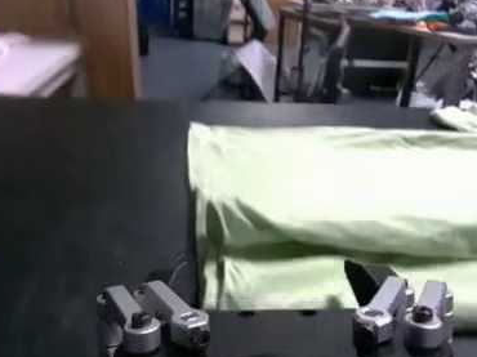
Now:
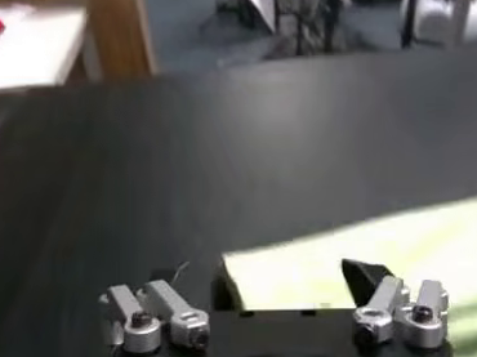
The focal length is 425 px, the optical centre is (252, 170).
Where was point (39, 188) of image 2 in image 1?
out of view
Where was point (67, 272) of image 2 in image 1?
out of view
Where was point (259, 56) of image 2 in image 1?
hidden
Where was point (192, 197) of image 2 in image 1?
[129, 207]
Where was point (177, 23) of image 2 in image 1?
[179, 91]
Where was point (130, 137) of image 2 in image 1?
[81, 146]
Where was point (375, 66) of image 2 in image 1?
[359, 116]
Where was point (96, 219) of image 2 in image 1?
[7, 216]
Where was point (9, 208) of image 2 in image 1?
out of view
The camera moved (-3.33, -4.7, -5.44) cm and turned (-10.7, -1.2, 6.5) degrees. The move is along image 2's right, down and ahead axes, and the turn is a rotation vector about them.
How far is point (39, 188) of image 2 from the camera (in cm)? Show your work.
In image 1: out of view, so can't triangulate
Depth by eye: about 40.3 cm
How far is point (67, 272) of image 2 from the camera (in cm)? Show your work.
In image 1: out of view, so can't triangulate
Depth by eye: about 31.7 cm
